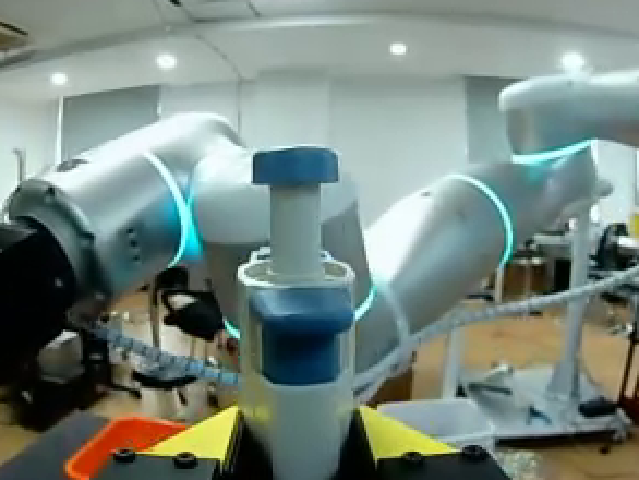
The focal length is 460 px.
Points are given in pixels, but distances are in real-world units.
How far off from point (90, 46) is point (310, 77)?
8.064 ft

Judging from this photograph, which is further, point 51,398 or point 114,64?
point 114,64

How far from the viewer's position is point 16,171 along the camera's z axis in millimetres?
4975

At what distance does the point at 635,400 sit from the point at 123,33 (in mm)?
4729

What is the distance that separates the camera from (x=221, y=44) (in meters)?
3.974

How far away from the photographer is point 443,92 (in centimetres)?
505.0

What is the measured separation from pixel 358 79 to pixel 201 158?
5.129 meters

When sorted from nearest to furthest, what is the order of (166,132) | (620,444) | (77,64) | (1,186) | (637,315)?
1. (166,132)
2. (620,444)
3. (637,315)
4. (77,64)
5. (1,186)

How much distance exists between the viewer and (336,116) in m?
5.147

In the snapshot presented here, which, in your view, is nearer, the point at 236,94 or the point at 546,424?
the point at 546,424

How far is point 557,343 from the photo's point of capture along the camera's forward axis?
3.258 m

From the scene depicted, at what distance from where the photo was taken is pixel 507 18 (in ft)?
10.762

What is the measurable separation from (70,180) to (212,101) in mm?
5482

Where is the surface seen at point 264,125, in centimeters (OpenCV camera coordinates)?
(-61.2, -130.3, 513.4)

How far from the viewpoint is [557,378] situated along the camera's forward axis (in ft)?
6.933

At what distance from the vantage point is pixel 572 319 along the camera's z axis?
82.24 inches

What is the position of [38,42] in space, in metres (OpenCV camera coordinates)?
(-2.627, -1.873, 3.486)

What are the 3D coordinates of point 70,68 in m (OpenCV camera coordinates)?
(-2.668, -1.863, 4.241)

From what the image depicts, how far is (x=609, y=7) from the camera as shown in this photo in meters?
2.702

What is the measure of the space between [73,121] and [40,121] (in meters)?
0.498

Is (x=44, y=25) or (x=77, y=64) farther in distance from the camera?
(x=77, y=64)

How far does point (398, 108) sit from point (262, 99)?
1.550 metres

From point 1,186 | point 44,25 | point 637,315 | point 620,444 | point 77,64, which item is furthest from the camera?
point 1,186
